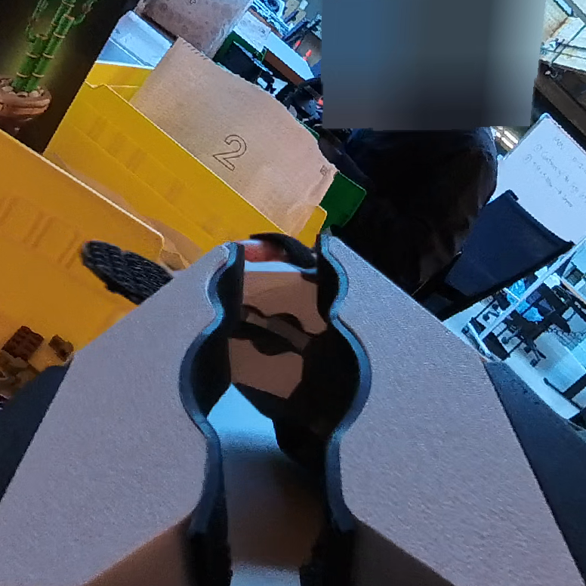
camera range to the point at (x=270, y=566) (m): 0.377
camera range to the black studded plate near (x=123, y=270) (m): 0.251
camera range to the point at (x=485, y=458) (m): 0.079
